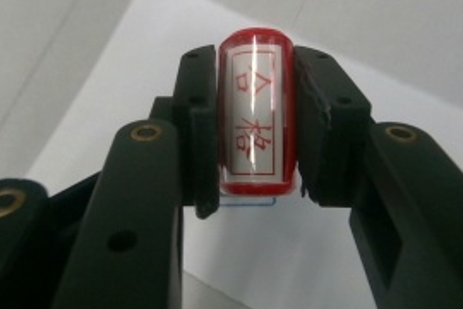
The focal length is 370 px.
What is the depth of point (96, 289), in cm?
4.6
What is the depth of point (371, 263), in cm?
7.6
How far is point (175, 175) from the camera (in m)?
0.067
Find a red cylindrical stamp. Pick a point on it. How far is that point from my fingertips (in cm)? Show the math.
Where the fingertips would meet: pixel (244, 97), depth: about 10.8 cm
Red cylindrical stamp: pixel (256, 134), depth: about 10.2 cm
Forward = object depth - fingertip depth = 10.2 - 10.8 = -0.6 cm
Right of the fingertips: about 0.3 cm
Down from the fingertips: about 1.0 cm
Straight-line distance = sqrt(forward^2 + right^2 + down^2) = sqrt((-0.6)^2 + 0.3^2 + 1.0^2) = 1.2 cm
